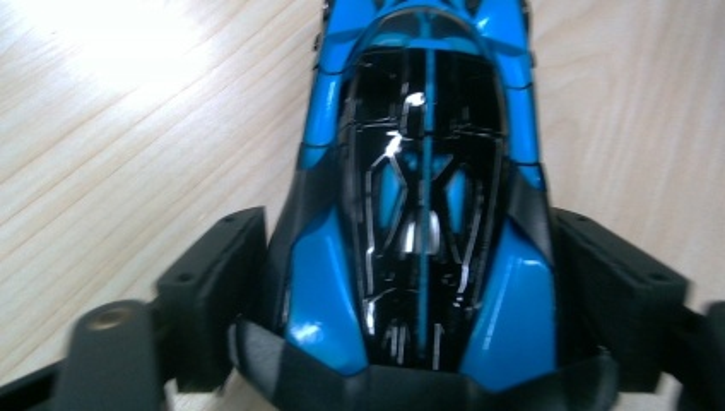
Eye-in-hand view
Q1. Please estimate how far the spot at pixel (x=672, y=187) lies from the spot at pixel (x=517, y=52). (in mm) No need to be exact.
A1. I'd say 72 mm.

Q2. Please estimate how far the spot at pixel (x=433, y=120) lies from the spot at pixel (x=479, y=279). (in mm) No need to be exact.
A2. I'd say 33 mm.

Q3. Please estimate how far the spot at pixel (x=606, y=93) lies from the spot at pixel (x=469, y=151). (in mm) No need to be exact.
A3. I'd say 94 mm.

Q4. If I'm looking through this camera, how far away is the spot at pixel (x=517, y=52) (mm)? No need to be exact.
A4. About 94 mm from the camera.

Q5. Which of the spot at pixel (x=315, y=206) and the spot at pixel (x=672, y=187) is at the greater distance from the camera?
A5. The spot at pixel (x=672, y=187) is further.

